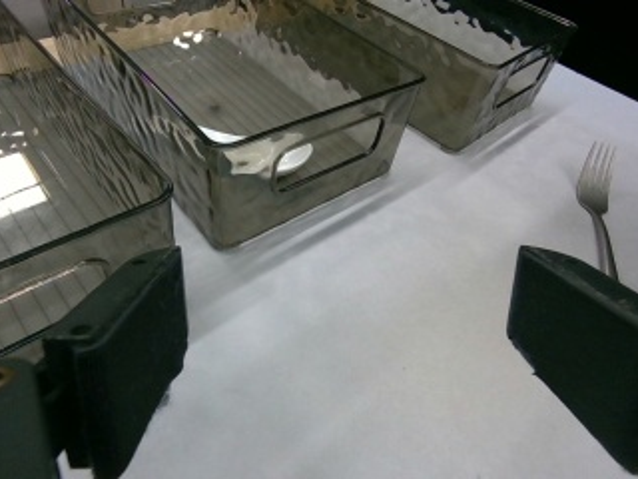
1. I want to know how far the point at [385, 262] is from the four-tined silver metal fork @ [595, 196]. (in millimeters) Roughly is fine.
197 millimeters
2. I want to know how far the point at [601, 286] is from the point at [268, 392]. (in millimeters) Roughly is fine.
157 millimeters
3. I want to know how far the point at [282, 296] is from the point at [479, 392]. (in millimeters) Roughly is fine.
111 millimeters
4. I want to know how far the point at [329, 182] is from the point at [519, 204]. (in millimeters) Roughly is fine.
150 millimeters
